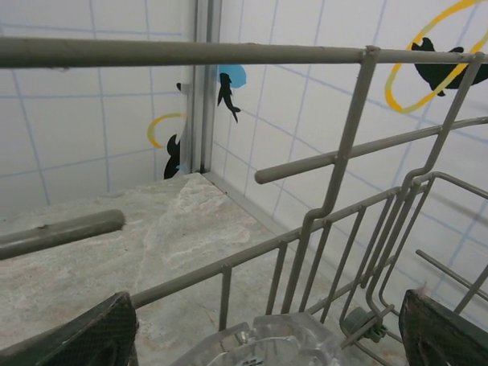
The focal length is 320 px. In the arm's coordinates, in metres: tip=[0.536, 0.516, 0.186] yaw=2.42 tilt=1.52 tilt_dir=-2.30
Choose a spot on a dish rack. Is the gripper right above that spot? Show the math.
Dish rack: pixel (241, 52)
Spot straight below the gripper: below the image
Error right in the image ≈ -0.015 m
Error up in the image ≈ 0.017 m
Image right, in the arm's axes = (cos(yaw), sin(yaw)) = (cos(2.42), sin(2.42)) = (-0.751, 0.661)
Image up, in the arm's axes = (-sin(yaw), cos(yaw)) = (-0.661, -0.751)
Move = error right * image right + error up * image up = -0.015 * (-0.751, 0.661) + 0.017 * (-0.661, -0.751) = (0.000, -0.023) m
New position = tip + move = (0.536, 0.516) + (0.000, -0.023) = (0.536, 0.493) m
Distance to move = sqrt(0.000^2 + (-0.023)^2) = 0.023 m
Lined up (within 0.02 m)? 0.023 >= 0.02, so no
